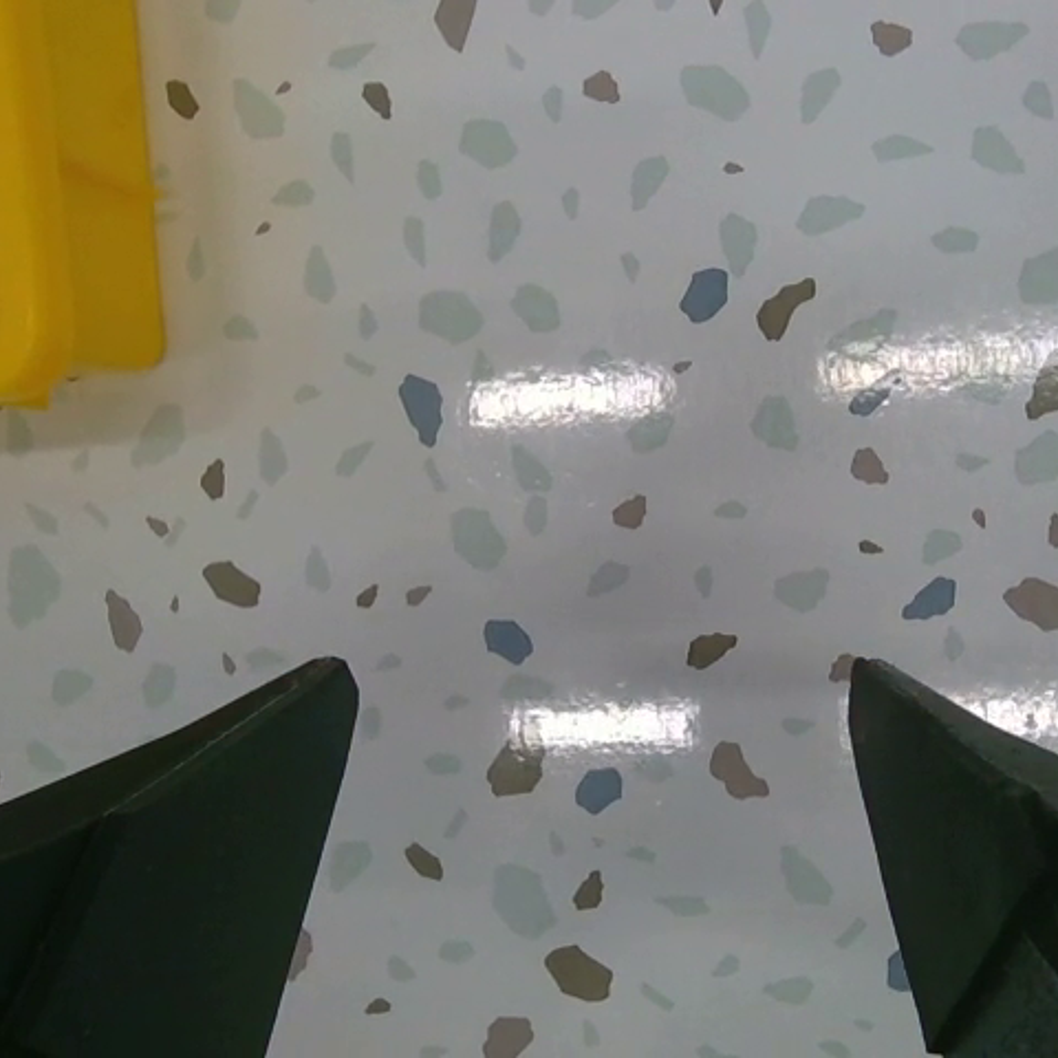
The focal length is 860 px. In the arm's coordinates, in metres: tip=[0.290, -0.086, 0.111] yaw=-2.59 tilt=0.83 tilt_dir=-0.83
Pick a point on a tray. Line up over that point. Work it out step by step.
Tray: pixel (58, 221)
Going straight down, the gripper lands at: (683, 612)
Offset right in the image ~ -0.148 m
Offset up in the image ~ 0.101 m
Image right, in the arm's axes = (cos(yaw), sin(yaw)) = (cos(-2.59), sin(-2.59)) = (-0.852, -0.524)
Image up, in the arm's axes = (-sin(yaw), cos(yaw)) = (0.524, -0.852)
Move = offset right * image right + offset up * image up = -0.148 * (-0.852, -0.524) + 0.101 * (0.524, -0.852) = (0.179, -0.009) m
Goal = tip + move = (0.290, -0.086) + (0.179, -0.009) = (0.469, -0.095) m
Length of the move = sqrt(0.179**2 + (-0.009)**2) = 0.179 m
Lined up already (within 0.02 m)? 0.179 >= 0.02, so no
